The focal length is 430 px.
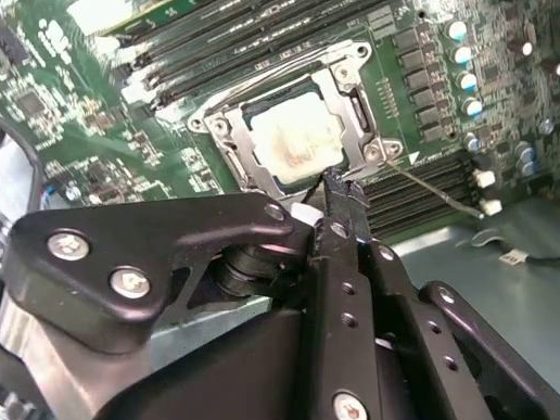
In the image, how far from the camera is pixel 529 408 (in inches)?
3.39

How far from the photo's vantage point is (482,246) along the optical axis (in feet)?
0.796

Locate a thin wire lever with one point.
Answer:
(430,186)

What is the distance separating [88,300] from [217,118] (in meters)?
0.175

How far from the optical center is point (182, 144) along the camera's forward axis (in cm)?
24.2

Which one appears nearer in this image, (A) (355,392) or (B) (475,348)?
(A) (355,392)

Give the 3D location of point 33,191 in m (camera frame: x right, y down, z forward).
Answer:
(-0.127, -0.009, 0.229)

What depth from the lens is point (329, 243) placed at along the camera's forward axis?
0.114 m

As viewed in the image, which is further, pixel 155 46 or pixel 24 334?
pixel 155 46

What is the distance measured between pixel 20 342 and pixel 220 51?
6.83 inches

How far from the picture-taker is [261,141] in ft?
0.758

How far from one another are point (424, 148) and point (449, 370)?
7.09 inches

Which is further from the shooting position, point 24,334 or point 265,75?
point 265,75

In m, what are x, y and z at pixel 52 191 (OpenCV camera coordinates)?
(-0.132, -0.011, 0.258)

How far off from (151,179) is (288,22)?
116 mm

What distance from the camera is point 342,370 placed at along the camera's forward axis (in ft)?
0.222

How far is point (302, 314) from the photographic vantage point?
0.086 metres

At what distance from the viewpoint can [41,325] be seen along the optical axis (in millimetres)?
68
